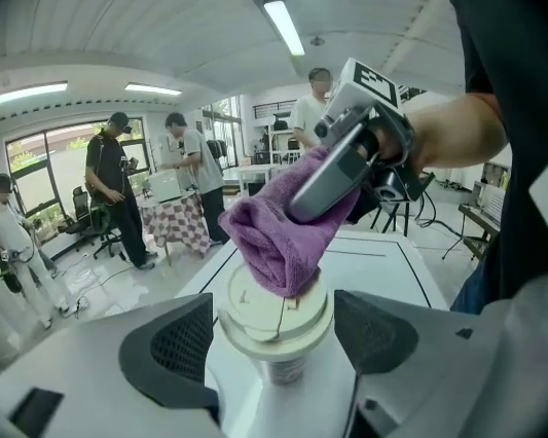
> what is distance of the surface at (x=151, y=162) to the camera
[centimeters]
400.4
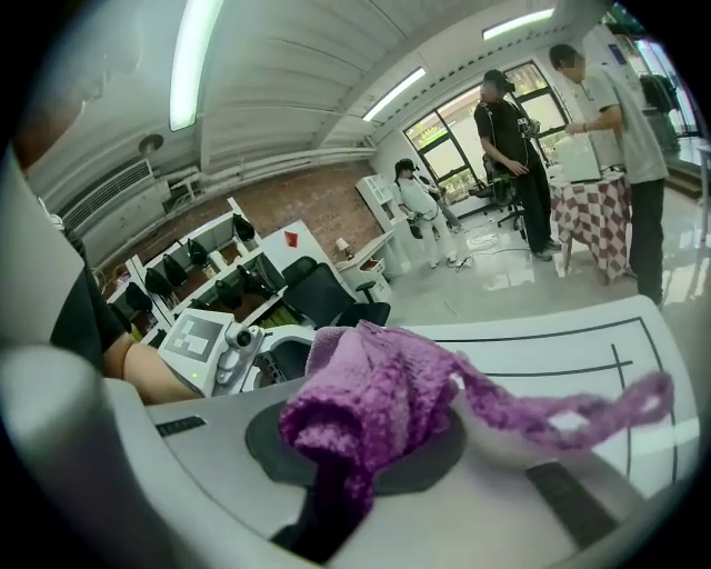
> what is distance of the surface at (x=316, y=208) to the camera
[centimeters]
280.2
